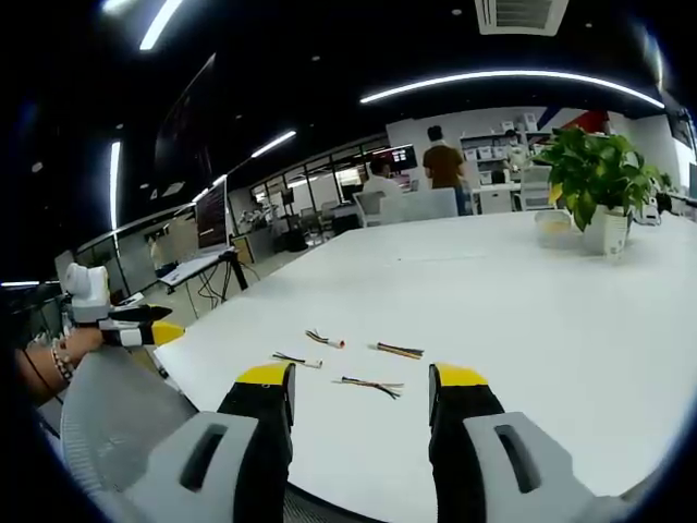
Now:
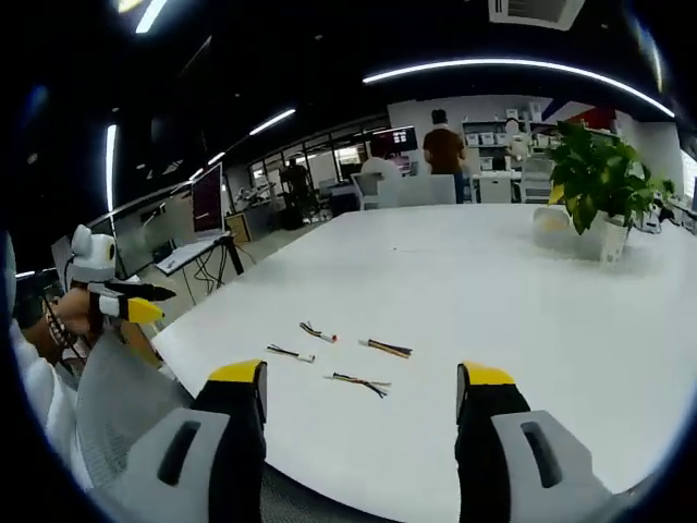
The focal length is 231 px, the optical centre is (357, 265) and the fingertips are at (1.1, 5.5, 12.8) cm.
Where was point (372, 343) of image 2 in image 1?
[381, 347]
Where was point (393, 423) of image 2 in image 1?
[407, 423]
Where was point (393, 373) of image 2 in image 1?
[405, 374]
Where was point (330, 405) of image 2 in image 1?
[339, 409]
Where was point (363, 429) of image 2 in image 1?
[375, 432]
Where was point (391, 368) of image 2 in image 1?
[402, 370]
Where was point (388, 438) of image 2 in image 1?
[402, 439]
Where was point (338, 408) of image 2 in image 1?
[348, 411]
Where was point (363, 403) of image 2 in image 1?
[373, 406]
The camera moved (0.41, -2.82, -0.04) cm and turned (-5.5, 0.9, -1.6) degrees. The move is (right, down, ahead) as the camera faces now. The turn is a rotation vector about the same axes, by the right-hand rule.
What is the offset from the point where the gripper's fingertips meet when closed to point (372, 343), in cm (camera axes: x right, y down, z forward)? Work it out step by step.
Same point in image 1: (381, 347)
Lens distortion: small
With the camera's turn undone = (381, 347) rotated by (5.5, -0.9, 1.6) degrees = (375, 323)
Disparity in y = 323 - 343 = -20 px
Pixels from centre = 323 - 265 = 58 px
Depth = (focal length * move down - pixels from centre * move ahead) / disparity = (231 * (-2.82) - 58 * (-0.04)) / (-20) = (-651.42 - (-2.32)) / (-20) = -649.1 / (-20) = 32.5 cm
Right of the camera ≈ 2.2 cm
Down from the camera ≈ 11.5 cm
Offset = (right, down, depth) - fingertips = (2.2, 11.5, 32.5) - (1.1, 5.5, 12.8) = (1.1, 6.0, 19.7) cm
Is that point where the fingertips would close? no
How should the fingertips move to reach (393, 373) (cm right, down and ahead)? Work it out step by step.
Same point in image 1: (405, 374)
Lens distortion: small
With the camera's turn undone = (405, 374) rotated by (5.5, -0.9, 1.6) degrees = (397, 349)
Disparity in y = 349 - 373 = -24 px
Pixels from centre = 349 - 265 = 84 px
Depth = (focal length * move down - pixels from centre * move ahead) / disparity = (231 * (-2.82) - 84 * (-0.04)) / (-24) = (-651.42 - (-3.36)) / (-24) = -648.06 / (-24) = 27.0 cm
Right of the camera ≈ 4.7 cm
Down from the camera ≈ 13.7 cm
Offset = (right, down, depth) - fingertips = (4.7, 13.7, 27.0) - (1.1, 5.5, 12.8) = (3.6, 8.2, 14.2) cm
Is that point where the fingertips would close? no
